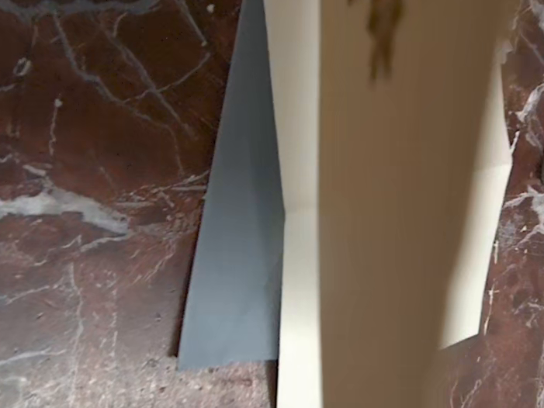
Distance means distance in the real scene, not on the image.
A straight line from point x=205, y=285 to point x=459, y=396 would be 17.3 cm long.
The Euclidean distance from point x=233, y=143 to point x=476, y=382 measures 20.3 cm.
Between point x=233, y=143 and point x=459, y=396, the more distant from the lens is point x=459, y=396.
